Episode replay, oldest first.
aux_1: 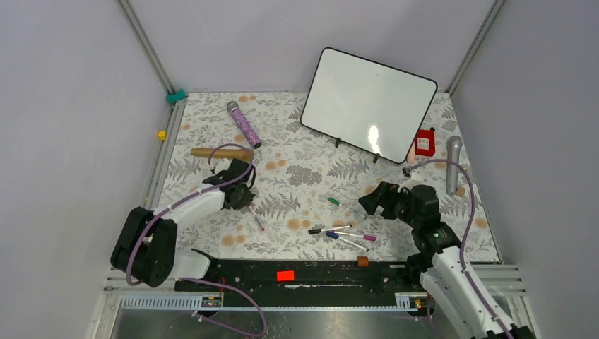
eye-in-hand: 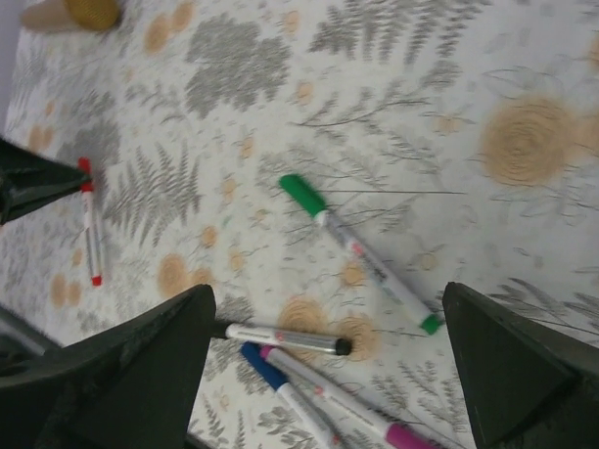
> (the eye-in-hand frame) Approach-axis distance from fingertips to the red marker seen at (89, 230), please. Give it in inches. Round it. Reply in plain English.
Around 8 in to go.
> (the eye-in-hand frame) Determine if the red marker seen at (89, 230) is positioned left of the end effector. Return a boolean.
true
